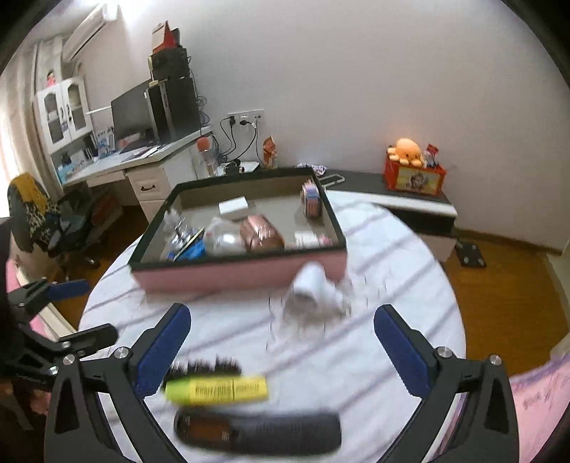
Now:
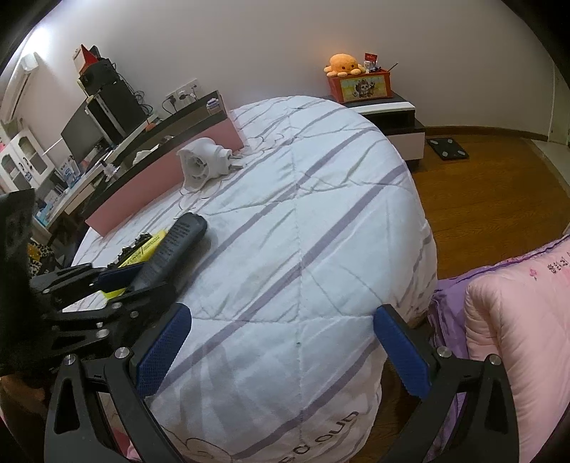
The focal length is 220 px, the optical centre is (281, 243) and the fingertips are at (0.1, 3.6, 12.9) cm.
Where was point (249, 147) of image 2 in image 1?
[350, 284]
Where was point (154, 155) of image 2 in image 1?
[253, 256]
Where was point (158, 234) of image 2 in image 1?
[256, 379]
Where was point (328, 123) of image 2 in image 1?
[425, 286]
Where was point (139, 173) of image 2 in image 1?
[224, 265]
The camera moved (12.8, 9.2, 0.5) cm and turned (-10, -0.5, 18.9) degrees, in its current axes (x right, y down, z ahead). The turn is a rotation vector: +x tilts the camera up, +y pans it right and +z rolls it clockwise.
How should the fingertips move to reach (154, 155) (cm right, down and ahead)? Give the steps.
Match in image 1: (253, 256)
Lens distortion: too large to triangulate
Estimated depth ≈ 22.3 cm
Right of the camera ≈ -15.7 cm
Down from the camera ≈ -10.9 cm
Offset = (right, down, depth) − fingertips = (-15.7, -10.9, 22.3) − (0.1, 3.6, 12.9) = (-15.8, -14.5, 9.4) cm
Between the fingers? no
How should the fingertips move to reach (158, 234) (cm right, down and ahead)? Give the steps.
Match in image 1: (256, 379)
Lens distortion: too large to triangulate
Estimated depth ≈ 18.7 cm
Right of the camera ≈ -11.8 cm
Down from the camera ≈ -0.8 cm
Offset = (right, down, depth) − fingertips = (-11.8, -0.8, 18.7) − (0.1, 3.6, 12.9) = (-11.9, -4.4, 5.8) cm
Between the fingers? no
